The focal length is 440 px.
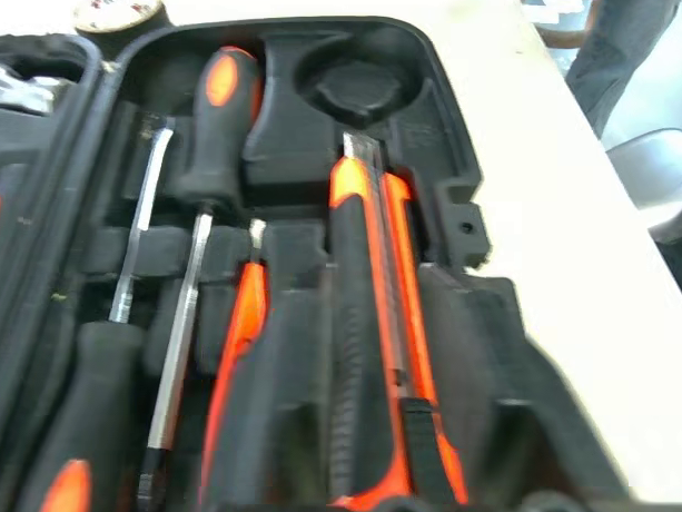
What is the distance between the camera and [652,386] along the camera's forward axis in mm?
144

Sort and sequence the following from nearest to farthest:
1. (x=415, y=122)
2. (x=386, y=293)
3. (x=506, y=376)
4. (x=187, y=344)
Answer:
1. (x=506, y=376)
2. (x=386, y=293)
3. (x=187, y=344)
4. (x=415, y=122)

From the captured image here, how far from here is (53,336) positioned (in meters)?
0.13

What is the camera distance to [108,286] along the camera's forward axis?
0.15m

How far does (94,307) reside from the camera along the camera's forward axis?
0.466ft

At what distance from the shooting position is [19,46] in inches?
7.66

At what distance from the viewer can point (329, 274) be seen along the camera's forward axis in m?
0.10

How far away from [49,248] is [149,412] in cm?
6.3

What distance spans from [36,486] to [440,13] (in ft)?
0.89

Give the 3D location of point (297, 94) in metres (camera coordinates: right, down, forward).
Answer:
(-0.018, -0.066, 0.181)

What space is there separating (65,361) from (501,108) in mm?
206

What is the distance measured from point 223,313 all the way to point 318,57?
12.6cm

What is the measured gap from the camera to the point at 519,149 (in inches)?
7.81

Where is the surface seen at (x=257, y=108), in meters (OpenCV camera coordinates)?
(-0.035, -0.061, 0.183)

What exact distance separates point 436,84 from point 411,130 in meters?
0.03

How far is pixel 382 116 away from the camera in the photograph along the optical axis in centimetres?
18.1

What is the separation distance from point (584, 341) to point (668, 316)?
34 millimetres

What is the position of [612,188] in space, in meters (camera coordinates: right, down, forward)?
(0.116, -0.029, 0.187)

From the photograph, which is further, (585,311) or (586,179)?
(586,179)

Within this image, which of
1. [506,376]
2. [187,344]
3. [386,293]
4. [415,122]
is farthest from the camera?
[415,122]

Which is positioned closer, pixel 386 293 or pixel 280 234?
pixel 386 293

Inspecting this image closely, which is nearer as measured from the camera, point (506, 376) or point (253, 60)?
point (506, 376)

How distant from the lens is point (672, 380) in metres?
0.14
